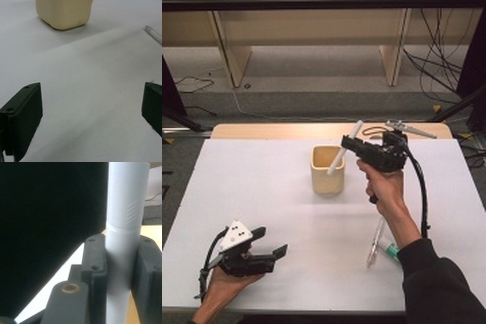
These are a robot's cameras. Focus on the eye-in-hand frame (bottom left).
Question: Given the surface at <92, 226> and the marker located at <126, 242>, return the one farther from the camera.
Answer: The surface at <92, 226>.

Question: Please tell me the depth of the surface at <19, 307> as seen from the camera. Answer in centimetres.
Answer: Around 132 cm.

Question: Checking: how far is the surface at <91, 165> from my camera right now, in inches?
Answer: Around 55 in.

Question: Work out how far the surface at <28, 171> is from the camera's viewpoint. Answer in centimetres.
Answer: Around 130 cm.

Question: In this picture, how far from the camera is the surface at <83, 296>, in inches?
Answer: Around 3 in.

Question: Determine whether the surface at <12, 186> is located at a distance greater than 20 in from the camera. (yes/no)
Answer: Yes.

